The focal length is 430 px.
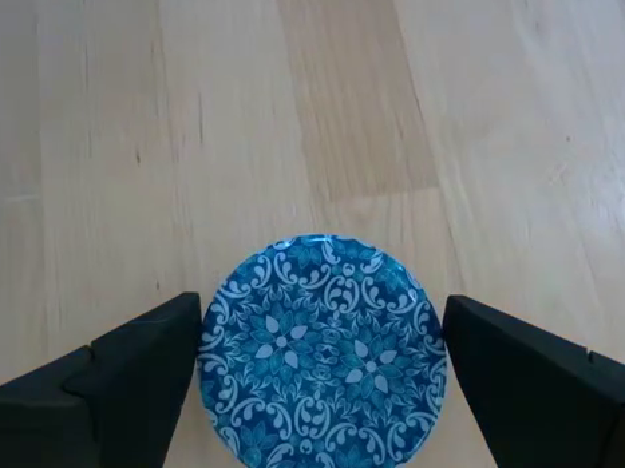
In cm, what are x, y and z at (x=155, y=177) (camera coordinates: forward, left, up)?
(15.0, 5.6, 2.0)

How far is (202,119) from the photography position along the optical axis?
0.516ft

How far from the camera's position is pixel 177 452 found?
0.131 meters

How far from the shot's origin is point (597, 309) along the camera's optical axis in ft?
0.516

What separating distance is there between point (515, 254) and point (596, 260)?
0.030m

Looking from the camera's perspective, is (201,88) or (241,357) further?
(201,88)

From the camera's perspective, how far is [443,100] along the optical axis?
170mm

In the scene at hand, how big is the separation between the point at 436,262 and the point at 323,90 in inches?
3.01

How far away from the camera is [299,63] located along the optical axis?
0.547 feet

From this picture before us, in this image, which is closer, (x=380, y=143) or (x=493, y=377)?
(x=493, y=377)

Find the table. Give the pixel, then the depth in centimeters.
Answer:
[50,151], 14.8 centimeters

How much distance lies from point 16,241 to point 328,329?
112mm

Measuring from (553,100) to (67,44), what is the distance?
0.189m

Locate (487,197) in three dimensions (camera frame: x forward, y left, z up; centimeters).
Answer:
(16.3, -6.3, 1.3)

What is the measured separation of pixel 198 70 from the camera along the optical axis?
0.162m

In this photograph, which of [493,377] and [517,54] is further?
[517,54]

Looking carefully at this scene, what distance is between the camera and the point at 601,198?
0.550ft

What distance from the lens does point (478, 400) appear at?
9.3cm
